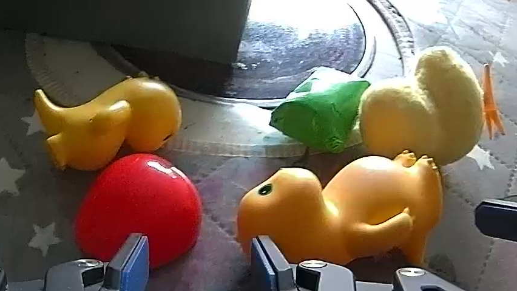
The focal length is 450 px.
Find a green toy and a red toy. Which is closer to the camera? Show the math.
Green toy: at (318, 113), depth ≈ 23.9 cm
Red toy: at (141, 210), depth ≈ 18.9 cm
Depths: 18.9 < 23.9
Answer: red toy
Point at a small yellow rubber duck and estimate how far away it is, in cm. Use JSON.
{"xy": [110, 125], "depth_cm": 20.7}
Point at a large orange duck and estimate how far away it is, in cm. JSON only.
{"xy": [349, 210], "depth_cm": 17.9}
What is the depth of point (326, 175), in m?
0.242
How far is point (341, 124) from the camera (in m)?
0.238
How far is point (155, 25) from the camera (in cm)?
29.1
